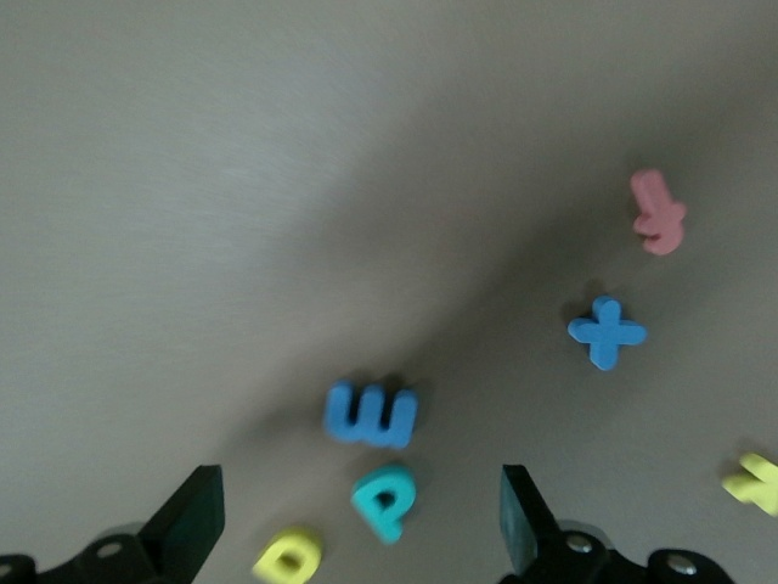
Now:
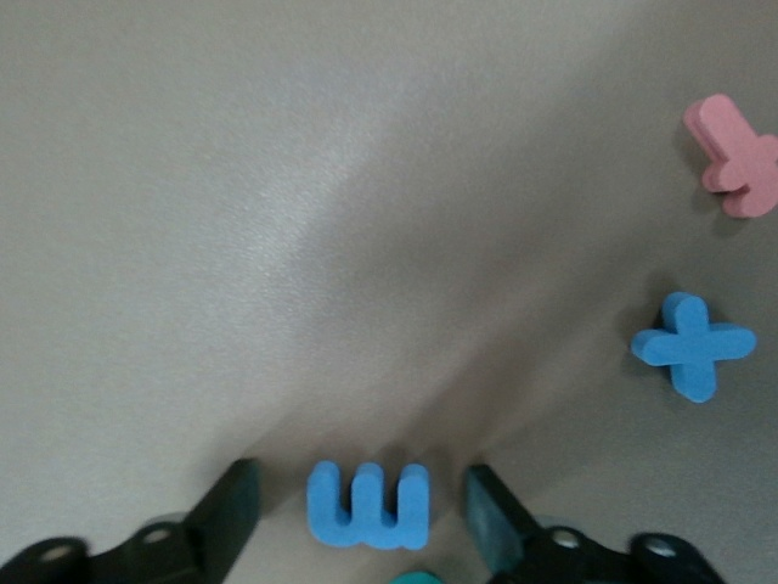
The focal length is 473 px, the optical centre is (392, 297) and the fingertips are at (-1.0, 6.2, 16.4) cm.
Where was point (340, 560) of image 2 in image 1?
[343, 451]
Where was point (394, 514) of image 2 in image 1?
[387, 422]
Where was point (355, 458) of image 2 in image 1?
[364, 377]
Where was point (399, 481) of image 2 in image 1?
[394, 399]
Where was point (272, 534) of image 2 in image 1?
[294, 431]
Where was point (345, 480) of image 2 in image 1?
[355, 394]
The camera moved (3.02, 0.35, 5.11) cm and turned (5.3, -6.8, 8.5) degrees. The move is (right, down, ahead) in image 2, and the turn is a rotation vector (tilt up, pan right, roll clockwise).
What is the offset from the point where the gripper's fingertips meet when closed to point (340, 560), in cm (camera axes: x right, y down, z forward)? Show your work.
Same point in image 1: (343, 451)
Lens distortion: small
With the camera's turn undone = (343, 451) rotated by (-5.3, 6.8, -8.5) degrees = (426, 502)
Shift in x = 426 - 340 = 86 px
Pixels from centre = 426 - 392 = 34 px
Depth = (focal length × move right - pixels from centre × move ahead) / shift = (473 × 3.02 - 34 × 5.11) / 86 = (1428.46 - 173.74) / 86 = 1254.72 / 86 = 14.6 cm
Right of the camera = (x - centre x) × depth / focal length = (340 - 392) × 14.6 / 473 = -1.6 cm
Down from the camera = (y - centre y) × depth / focal length = (560 - 297) × 14.6 / 473 = 8.1 cm
From the fingertips = (right, down, depth) - fingertips = (-1.6, 8.1, 14.6) - (-1.0, 6.2, 16.4) = (-0.6, 1.9, -1.8) cm
Between the fingers? no
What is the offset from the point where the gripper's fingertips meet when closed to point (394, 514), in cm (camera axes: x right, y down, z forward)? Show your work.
Same point in image 1: (387, 422)
Lens distortion: small
With the camera's turn undone = (387, 422) rotated by (-5.3, 6.8, -8.5) degrees = (466, 466)
Shift in x = 466 - 394 = 72 px
Pixels from centre = 466 - 392 = 74 px
Depth = (focal length × move right - pixels from centre × move ahead) / shift = (473 × 3.02 - 74 × 5.11) / 72 = (1428.46 - 378.14) / 72 = 1050.32 / 72 = 14.6 cm
Right of the camera = (x - centre x) × depth / focal length = (394 - 392) × 14.6 / 473 = 0.1 cm
Down from the camera = (y - centre y) × depth / focal length = (514 - 297) × 14.6 / 473 = 6.7 cm
From the fingertips = (right, down, depth) - fingertips = (0.1, 6.7, 14.6) - (-1.0, 6.2, 16.4) = (1.1, 0.5, -1.8) cm
Between the fingers? yes
